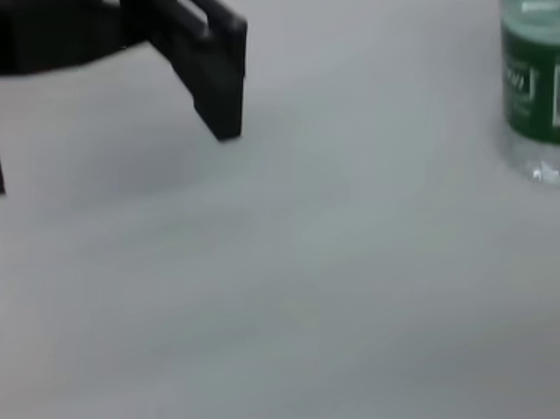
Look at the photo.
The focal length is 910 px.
Pixel (434, 188) is how far from the camera, in mm?
Answer:
439 mm
Need depth of pixel (289, 260) from the camera. (Unit: mm)
Answer:
421 mm
At what distance from the camera does pixel (355, 59) appear, in mm?
Answer:
530 mm
